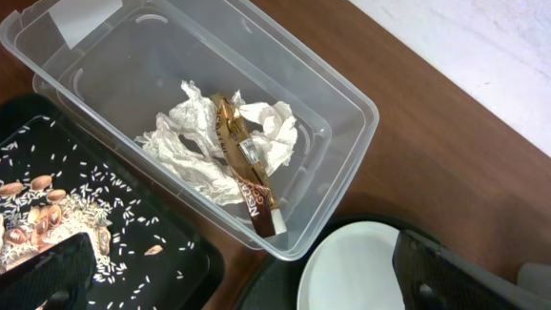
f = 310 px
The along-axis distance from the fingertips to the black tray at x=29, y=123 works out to 23 centimetres.
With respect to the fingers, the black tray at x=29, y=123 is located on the left.
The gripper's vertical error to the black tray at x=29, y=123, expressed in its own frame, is 6 centimetres down.
